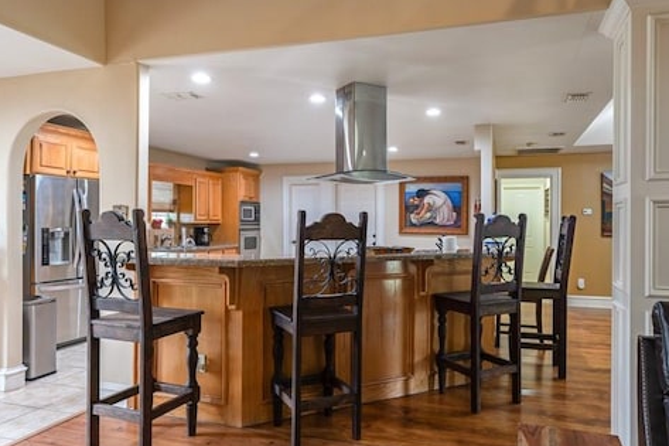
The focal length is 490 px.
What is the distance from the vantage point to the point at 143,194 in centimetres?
325

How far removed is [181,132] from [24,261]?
2125mm

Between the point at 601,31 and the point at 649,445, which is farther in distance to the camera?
the point at 601,31

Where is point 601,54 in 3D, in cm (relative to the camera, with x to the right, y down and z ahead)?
(162, -102, 288)

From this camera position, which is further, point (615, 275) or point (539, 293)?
point (539, 293)

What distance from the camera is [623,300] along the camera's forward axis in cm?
226

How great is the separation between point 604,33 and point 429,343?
2.25 metres

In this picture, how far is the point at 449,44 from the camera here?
9.22 ft

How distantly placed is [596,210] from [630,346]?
5176mm

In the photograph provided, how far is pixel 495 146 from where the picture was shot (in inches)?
251

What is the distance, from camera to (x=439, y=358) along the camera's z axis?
3432mm

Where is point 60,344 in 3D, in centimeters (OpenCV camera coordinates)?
(-251, 111, 461)

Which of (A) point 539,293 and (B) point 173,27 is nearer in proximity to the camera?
(B) point 173,27

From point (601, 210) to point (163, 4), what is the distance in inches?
241

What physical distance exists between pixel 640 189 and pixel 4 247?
13.2ft

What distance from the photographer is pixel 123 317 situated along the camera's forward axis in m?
2.62

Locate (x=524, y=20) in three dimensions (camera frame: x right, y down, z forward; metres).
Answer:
(0.97, -1.03, 2.45)

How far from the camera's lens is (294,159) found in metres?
7.78

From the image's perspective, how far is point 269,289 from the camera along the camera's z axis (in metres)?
2.97

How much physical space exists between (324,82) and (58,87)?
72.3 inches

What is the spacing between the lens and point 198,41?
10.1ft

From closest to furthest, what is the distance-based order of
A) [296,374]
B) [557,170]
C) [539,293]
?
1. [296,374]
2. [539,293]
3. [557,170]

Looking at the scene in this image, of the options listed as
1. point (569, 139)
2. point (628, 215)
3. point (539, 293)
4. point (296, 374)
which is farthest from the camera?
point (569, 139)
